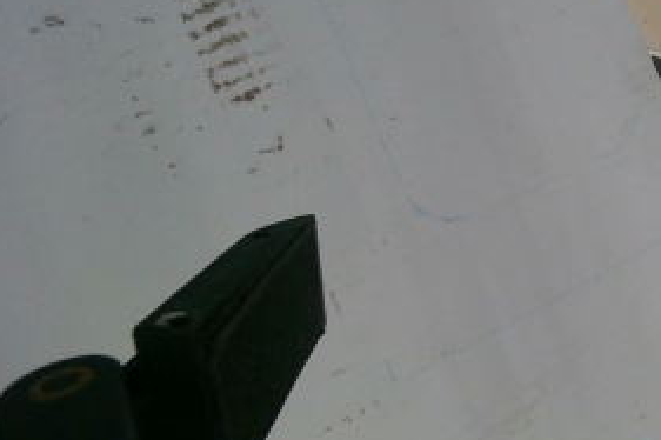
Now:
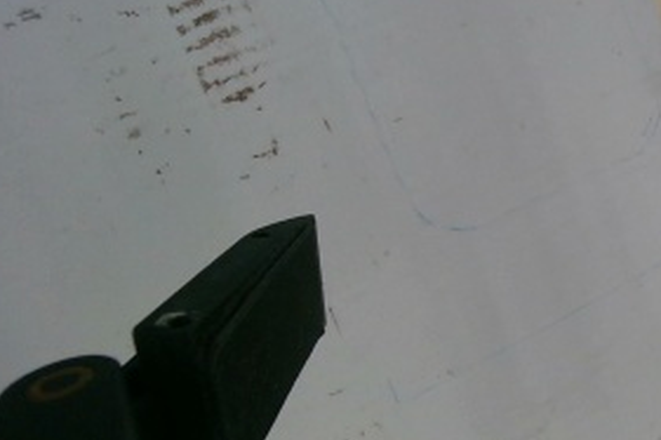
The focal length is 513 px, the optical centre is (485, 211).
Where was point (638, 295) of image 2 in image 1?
[620, 281]
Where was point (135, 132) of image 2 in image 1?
[150, 130]
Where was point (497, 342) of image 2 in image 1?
[488, 325]
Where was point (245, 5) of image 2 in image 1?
[253, 13]
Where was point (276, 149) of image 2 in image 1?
[281, 145]
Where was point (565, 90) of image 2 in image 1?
[549, 91]
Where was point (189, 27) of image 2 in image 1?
[201, 32]
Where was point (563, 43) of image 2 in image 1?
[547, 48]
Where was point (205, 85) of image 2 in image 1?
[216, 86]
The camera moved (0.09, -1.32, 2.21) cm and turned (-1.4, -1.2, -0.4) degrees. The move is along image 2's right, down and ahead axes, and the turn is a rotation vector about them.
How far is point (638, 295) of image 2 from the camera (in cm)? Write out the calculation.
Same point in image 1: (620, 281)
Lens distortion: small
Corrected for the turn = (620, 281) rotated by (1.4, 1.2, 0.4) degrees = (631, 270)
Disparity in y = 270 − 295 = -25 px
Pixels from centre = 270 − 211 = 59 px
Depth = (focal length × move down − pixels from centre × move ahead) ÷ disparity = (513 × (-1.32) − 59 × 2.21) ÷ (-25) = (-677.16 − 130.39) ÷ (-25) = -807.55 ÷ (-25) = 32.3 cm
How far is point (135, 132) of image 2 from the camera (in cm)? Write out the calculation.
Same point in image 1: (150, 130)
Lens distortion: small
Corrected for the turn = (150, 130) rotated by (1.4, 1.2, 0.4) degrees = (164, 116)
Disparity in x = 164 − 135 = 29 px
Pixels from centre = 164 − 485 = -321 px
Depth = (focal length × move right − pixels from centre × move ahead) ÷ disparity = (513 × 0.09 − (-321) × 2.21) ÷ 29 = (46.17 − (-709.41)) ÷ 29 = 755.58 ÷ 29 = 26.1 cm
